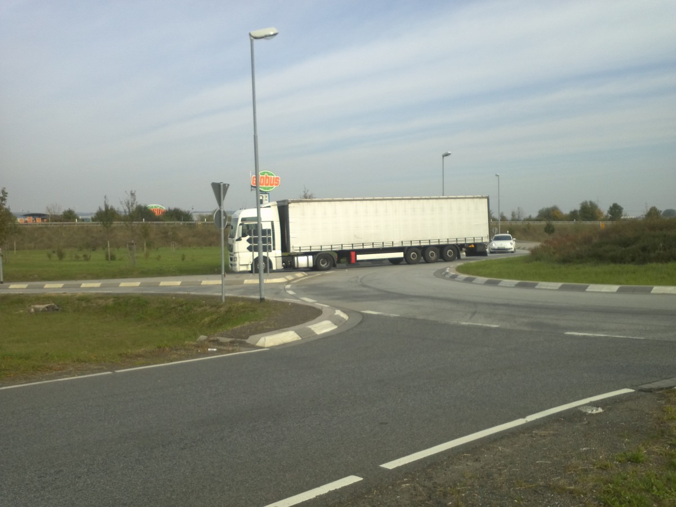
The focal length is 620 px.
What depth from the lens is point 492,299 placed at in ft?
52.9

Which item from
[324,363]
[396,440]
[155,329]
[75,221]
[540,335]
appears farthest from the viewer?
[75,221]

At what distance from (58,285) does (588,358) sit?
23.1 metres

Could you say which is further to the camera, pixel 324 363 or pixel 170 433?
pixel 324 363

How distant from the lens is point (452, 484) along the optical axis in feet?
13.6

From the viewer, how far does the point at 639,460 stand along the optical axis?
430 cm

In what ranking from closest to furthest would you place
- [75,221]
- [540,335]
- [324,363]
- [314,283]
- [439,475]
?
[439,475] → [324,363] → [540,335] → [314,283] → [75,221]

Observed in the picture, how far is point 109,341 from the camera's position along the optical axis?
44.6ft

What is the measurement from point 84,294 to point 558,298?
596 inches

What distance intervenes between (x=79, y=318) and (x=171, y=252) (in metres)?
35.4

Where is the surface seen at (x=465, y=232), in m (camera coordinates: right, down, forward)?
(7.35, -1.19, 36.09)

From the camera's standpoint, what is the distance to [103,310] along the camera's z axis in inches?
763

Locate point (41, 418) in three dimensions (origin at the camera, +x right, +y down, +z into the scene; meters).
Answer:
(-2.92, 1.63, 6.15)

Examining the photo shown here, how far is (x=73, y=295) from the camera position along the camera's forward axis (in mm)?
20812

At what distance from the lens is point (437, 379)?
739 centimetres

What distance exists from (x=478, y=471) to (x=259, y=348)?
6.46m

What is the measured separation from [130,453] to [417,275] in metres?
21.7

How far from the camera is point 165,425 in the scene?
583 centimetres

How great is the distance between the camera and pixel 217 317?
15.9 m

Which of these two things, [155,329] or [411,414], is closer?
[411,414]

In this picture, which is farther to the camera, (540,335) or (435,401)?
(540,335)

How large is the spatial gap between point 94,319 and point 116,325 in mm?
1607

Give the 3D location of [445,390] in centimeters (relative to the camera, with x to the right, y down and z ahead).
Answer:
(118, 150, 684)
